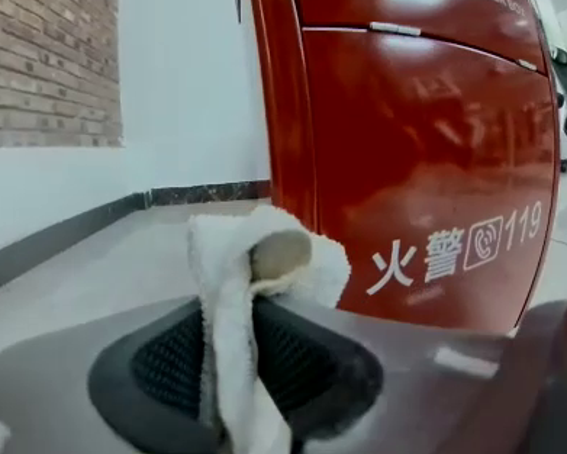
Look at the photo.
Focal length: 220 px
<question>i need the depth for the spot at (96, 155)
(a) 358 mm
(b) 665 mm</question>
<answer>(b) 665 mm</answer>
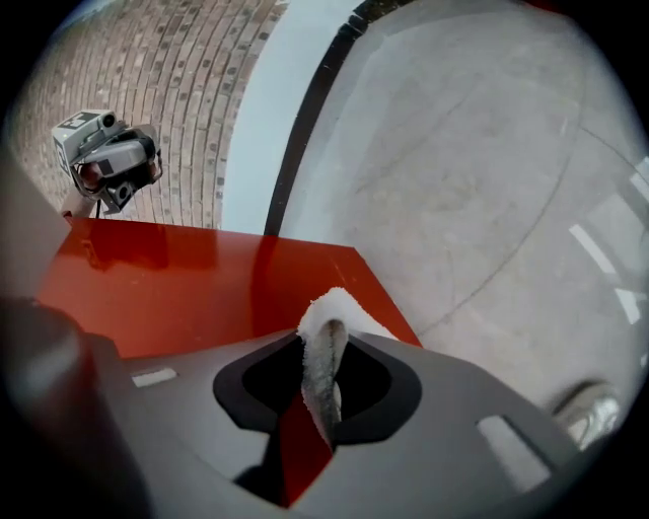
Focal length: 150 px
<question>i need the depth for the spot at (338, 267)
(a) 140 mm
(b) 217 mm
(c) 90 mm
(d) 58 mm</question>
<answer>(b) 217 mm</answer>
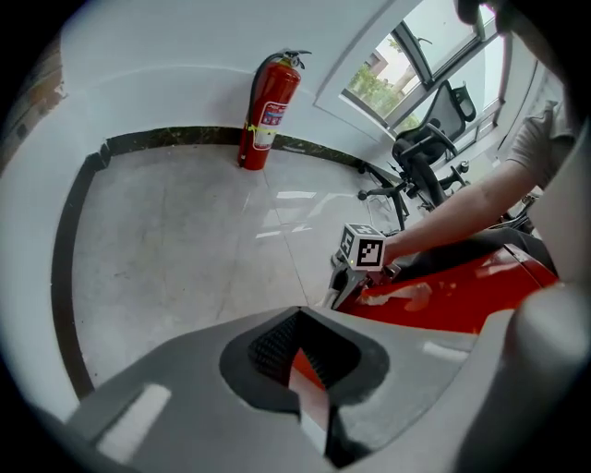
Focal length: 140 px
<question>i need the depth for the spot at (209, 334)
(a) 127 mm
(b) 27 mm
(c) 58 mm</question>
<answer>(c) 58 mm</answer>
